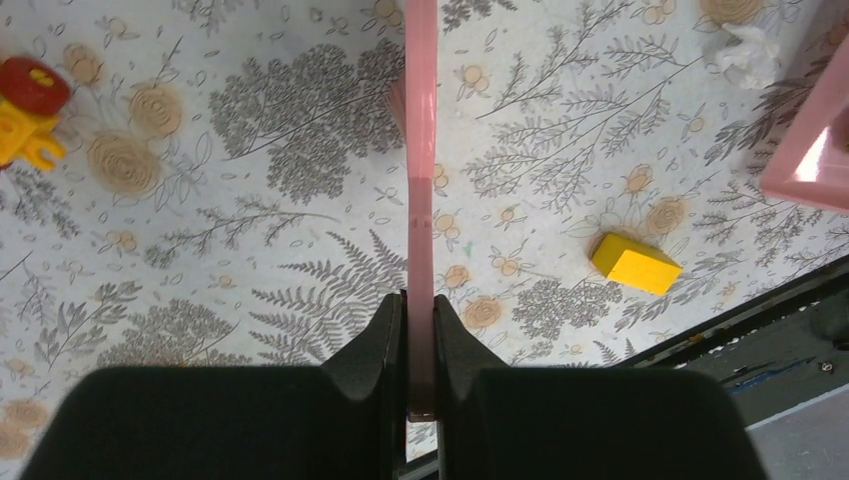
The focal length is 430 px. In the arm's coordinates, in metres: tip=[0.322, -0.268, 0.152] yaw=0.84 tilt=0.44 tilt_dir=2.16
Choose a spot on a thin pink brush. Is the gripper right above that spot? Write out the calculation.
Thin pink brush: at (416, 125)
Spot straight below the gripper: (398, 179)
Gap right in the image ≈ -0.001 m
Gap up in the image ≈ 0.061 m
Image right, in the arm's axes = (cos(yaw), sin(yaw)) = (cos(0.84), sin(0.84)) = (0.667, 0.745)
Image up, in the arm's axes = (-sin(yaw), cos(yaw)) = (-0.745, 0.667)
Move = gap right * image right + gap up * image up = -0.001 * (0.667, 0.745) + 0.061 * (-0.745, 0.667) = (-0.046, 0.040) m
Goal = tip + move = (0.322, -0.268) + (-0.046, 0.040) = (0.276, -0.228) m
Length of the move = sqrt((-0.046)^2 + 0.040^2) = 0.061 m
Lined up (within 0.02 m)? 0.061 >= 0.02, so no
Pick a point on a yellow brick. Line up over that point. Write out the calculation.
Yellow brick: at (629, 262)
Spot straight below the gripper: (398, 179)
Gap right in the image ≈ 0.152 m
Gap up in the image ≈ -0.054 m
Image right, in the arm's axes = (cos(yaw), sin(yaw)) = (cos(0.84), sin(0.84)) = (0.667, 0.745)
Image up, in the arm's axes = (-sin(yaw), cos(yaw)) = (-0.745, 0.667)
Move = gap right * image right + gap up * image up = 0.152 * (0.667, 0.745) + (-0.054) * (-0.745, 0.667) = (0.142, 0.077) m
Goal = tip + move = (0.322, -0.268) + (0.142, 0.077) = (0.464, -0.191) m
Length of the move = sqrt(0.142^2 + 0.077^2) = 0.162 m
Lined up before the move (within 0.02 m)? 0.162 >= 0.02, so no
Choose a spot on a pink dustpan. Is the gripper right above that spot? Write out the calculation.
Pink dustpan: at (806, 175)
Spot straight below the gripper: (398, 179)
Gap right in the image ≈ 0.270 m
Gap up in the image ≈ -0.001 m
Image right, in the arm's axes = (cos(yaw), sin(yaw)) = (cos(0.84), sin(0.84)) = (0.667, 0.745)
Image up, in the arm's axes = (-sin(yaw), cos(yaw)) = (-0.745, 0.667)
Move = gap right * image right + gap up * image up = 0.270 * (0.667, 0.745) + (-0.001) * (-0.745, 0.667) = (0.181, 0.200) m
Goal = tip + move = (0.322, -0.268) + (0.181, 0.200) = (0.503, -0.068) m
Length of the move = sqrt(0.181^2 + 0.200^2) = 0.270 m
Lined up (within 0.02 m)? 0.270 >= 0.02, so no
